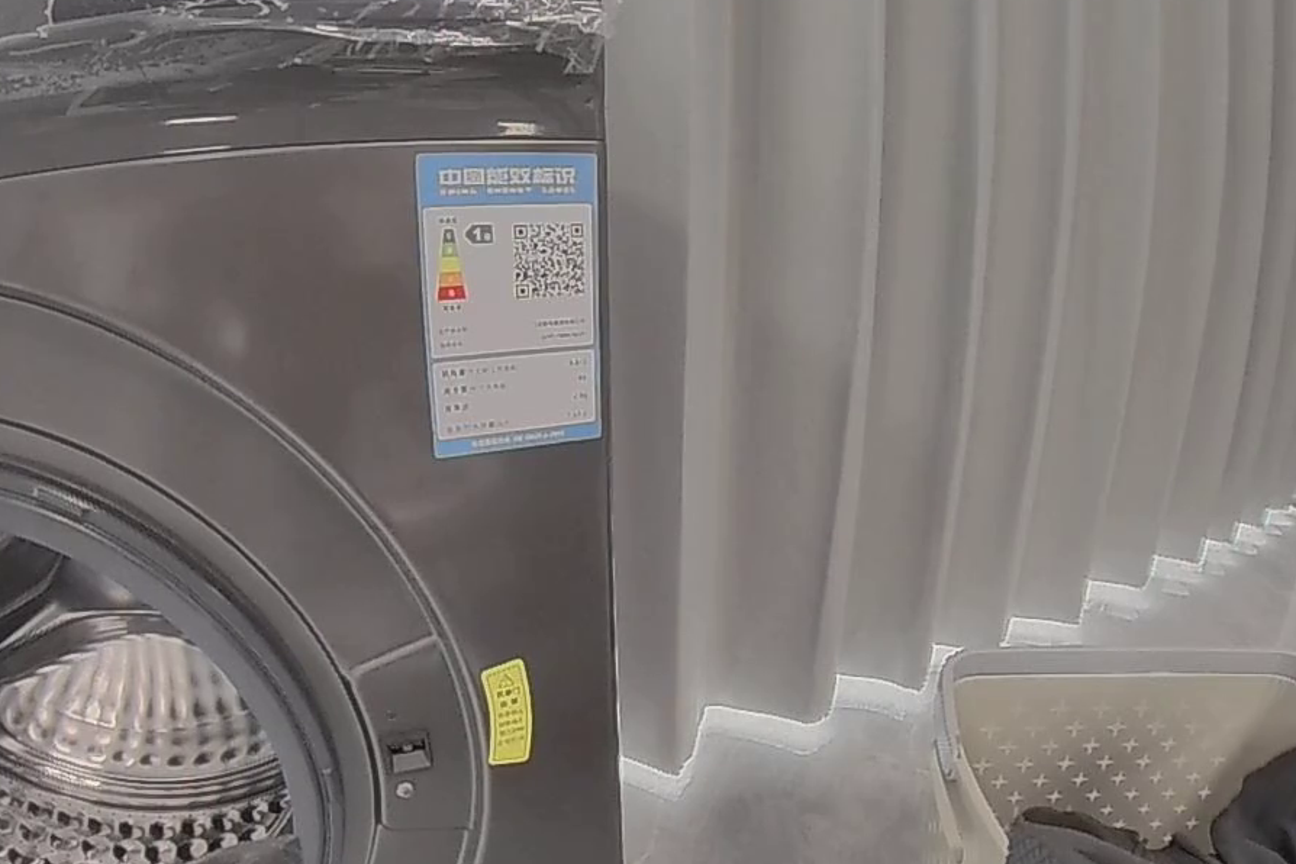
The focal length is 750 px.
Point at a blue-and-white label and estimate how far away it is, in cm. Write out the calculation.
Position in the image: (509, 260)
Opposite edges: (505, 150), (520, 446)
Size in pixels = sqrt((520 - 505)**2 + (446 - 150)**2) = 296 px
True size ~ 10.9 cm
Distance from the camera = focal length * true size / size in pixels = 750 * 10.9 / 296 = 27.6 cm
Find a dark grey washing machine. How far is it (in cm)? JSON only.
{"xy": [16, 315], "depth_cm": 20.5}
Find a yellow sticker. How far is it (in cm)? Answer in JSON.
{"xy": [509, 693], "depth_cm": 31.6}
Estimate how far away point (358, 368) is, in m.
0.25
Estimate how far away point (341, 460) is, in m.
0.26
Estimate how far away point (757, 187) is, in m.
0.81
